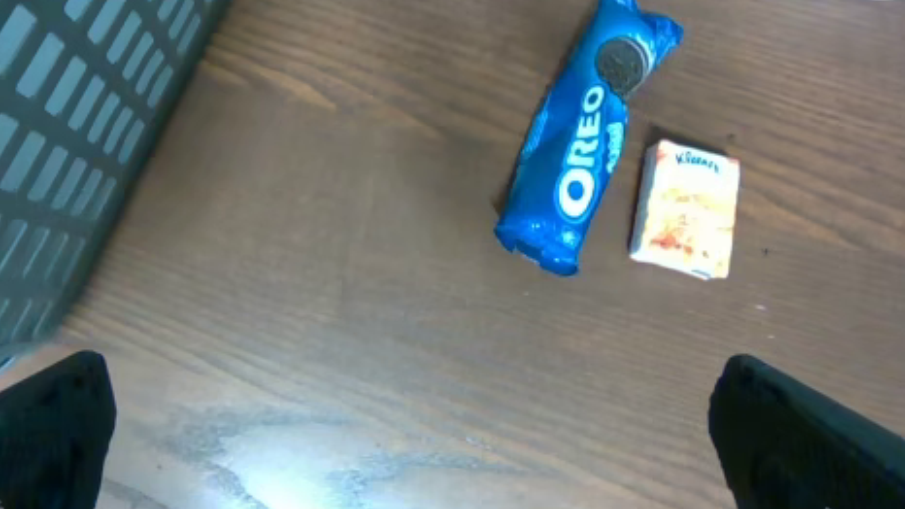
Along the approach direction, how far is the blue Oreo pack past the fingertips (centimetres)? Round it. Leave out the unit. 28
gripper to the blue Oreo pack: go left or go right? right
